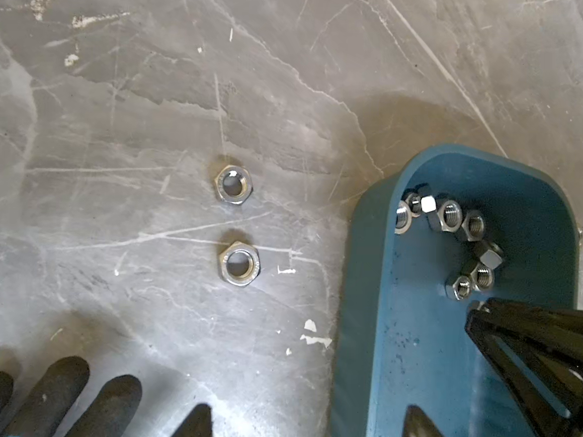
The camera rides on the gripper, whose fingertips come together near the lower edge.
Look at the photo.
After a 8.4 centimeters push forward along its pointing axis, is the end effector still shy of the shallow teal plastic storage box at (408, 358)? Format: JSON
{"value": true}

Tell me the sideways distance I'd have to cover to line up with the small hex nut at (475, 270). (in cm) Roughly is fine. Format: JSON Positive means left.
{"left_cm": -14}

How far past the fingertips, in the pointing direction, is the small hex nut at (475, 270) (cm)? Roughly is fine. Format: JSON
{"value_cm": 17}

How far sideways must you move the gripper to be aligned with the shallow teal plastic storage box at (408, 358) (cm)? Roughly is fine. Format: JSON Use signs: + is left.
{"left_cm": -8}

